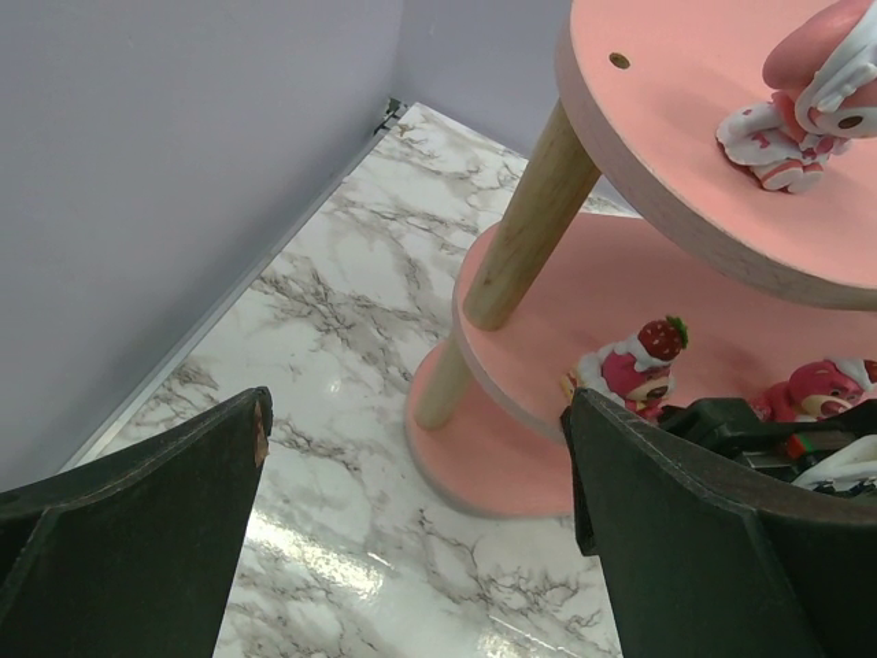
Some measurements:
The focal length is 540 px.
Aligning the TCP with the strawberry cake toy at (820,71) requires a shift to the right.
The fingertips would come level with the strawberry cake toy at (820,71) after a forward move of 6.2 centimeters.
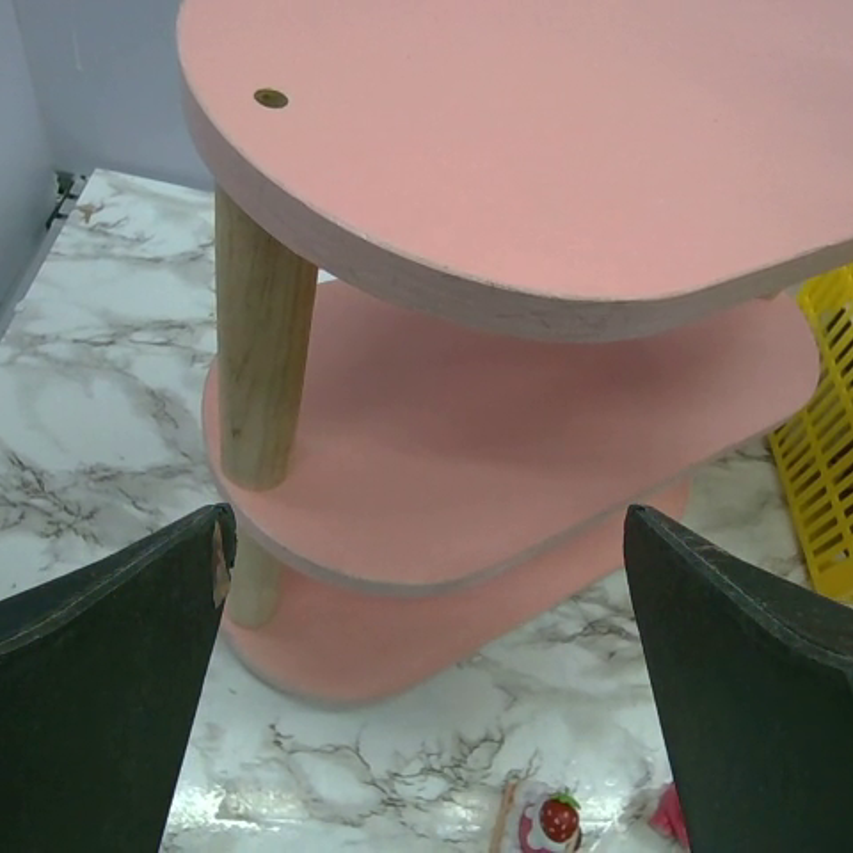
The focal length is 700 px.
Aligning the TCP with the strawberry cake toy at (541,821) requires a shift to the right.
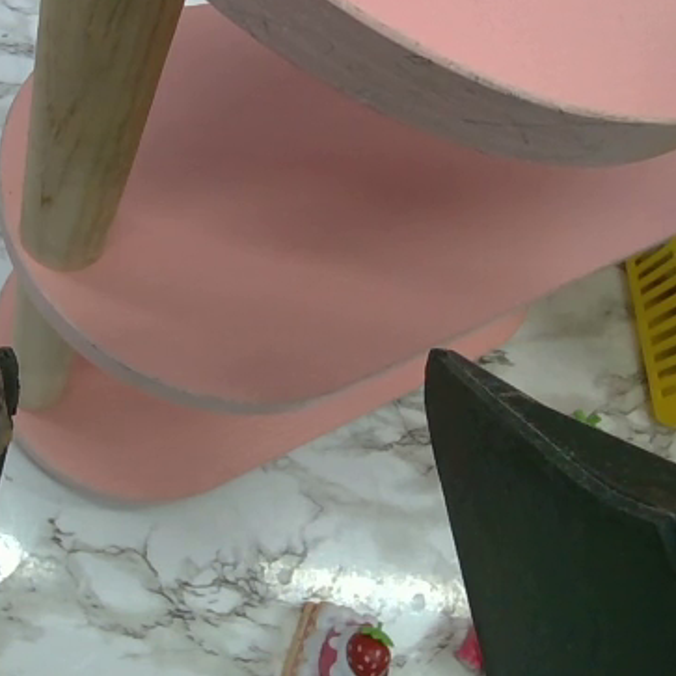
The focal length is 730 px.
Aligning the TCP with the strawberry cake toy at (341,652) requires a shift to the right.
